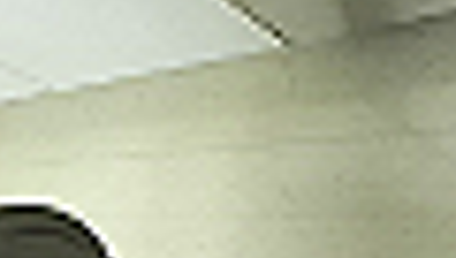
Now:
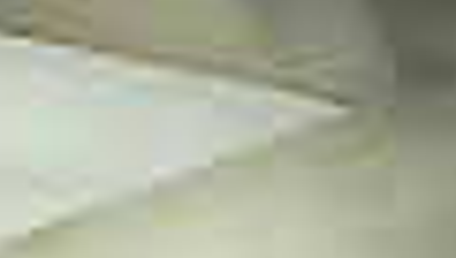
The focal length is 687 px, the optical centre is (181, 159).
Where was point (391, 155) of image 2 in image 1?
[311, 104]
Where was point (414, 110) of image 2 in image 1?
[344, 66]
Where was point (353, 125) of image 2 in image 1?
[286, 70]
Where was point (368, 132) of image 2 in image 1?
[298, 82]
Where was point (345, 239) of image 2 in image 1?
[247, 175]
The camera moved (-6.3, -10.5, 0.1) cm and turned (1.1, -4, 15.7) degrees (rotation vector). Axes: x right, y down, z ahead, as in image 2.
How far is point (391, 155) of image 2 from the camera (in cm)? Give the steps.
Match in image 1: (311, 104)
Lens distortion: small
Without the rotation = (311, 104) rotated by (-1.1, 4, -15.7) degrees = (342, 76)
Parallax in y = 76 - 155 = -79 px
Pixels from centre = 76 - 159 = -83 px
Depth = (focal length · move down - pixels from centre · move ahead) / parallax = (687 · (-10.5) - (-83) · 0.1) / (-79) = (-7213.5 - (-8.3)) / (-79) = -7205.2 / (-79) = 91.2 cm
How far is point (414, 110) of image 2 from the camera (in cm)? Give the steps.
Match in image 1: (344, 66)
Lens distortion: small
Without the rotation = (344, 66) rotated by (-1.1, 4, -15.7) degrees = (364, 30)
Parallax in y = 30 - 110 = -80 px
Pixels from centre = 30 - 159 = -129 px
Depth = (focal length · move down - pixels from centre · move ahead) / parallax = (687 · (-10.5) - (-129) · 0.1) / (-80) = (-7213.5 - (-12.9)) / (-80) = -7200.6 / (-80) = 90.0 cm
